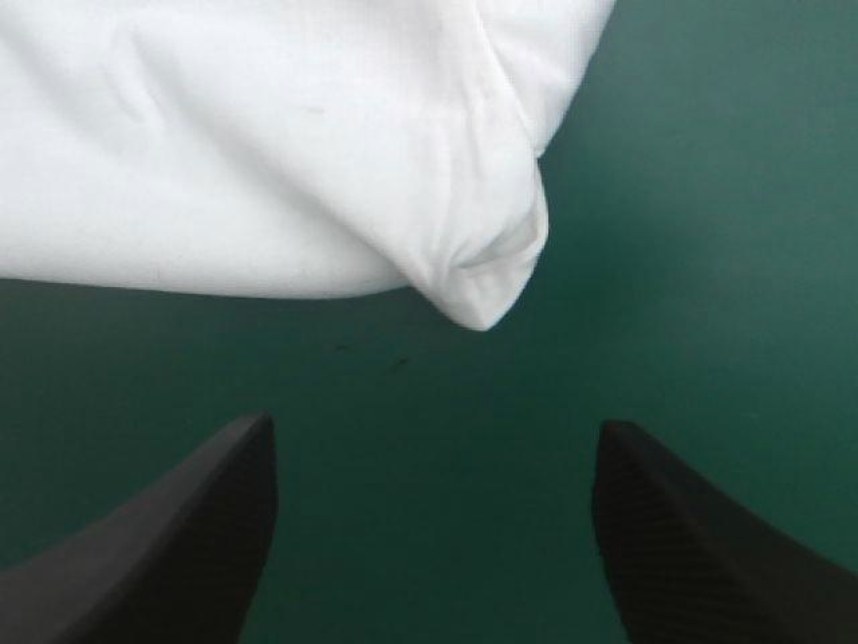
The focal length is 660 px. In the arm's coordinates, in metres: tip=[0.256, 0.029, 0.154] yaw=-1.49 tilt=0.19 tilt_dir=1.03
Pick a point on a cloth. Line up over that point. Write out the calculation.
Cloth: at (258, 148)
Where the gripper would land: (473, 332)
Offset right in the image ≈ -0.060 m
Offset up in the image ≈ 0.053 m
Image right, in the arm's axes = (cos(yaw), sin(yaw)) = (cos(-1.49), sin(-1.49)) = (0.081, -0.997)
Image up, in the arm's axes = (-sin(yaw), cos(yaw)) = (0.997, 0.081)
Move = offset right × image right + offset up × image up = -0.060 × (0.081, -0.997) + 0.053 × (0.997, 0.081) = (0.048, 0.064) m
New position = tip + move = (0.256, 0.029) + (0.048, 0.064) = (0.304, 0.093) m
Distance to move = √(0.048² + 0.064²) = 0.080 m
Lined up before moving (within 0.02 m)? 0.080 ≥ 0.02, so no
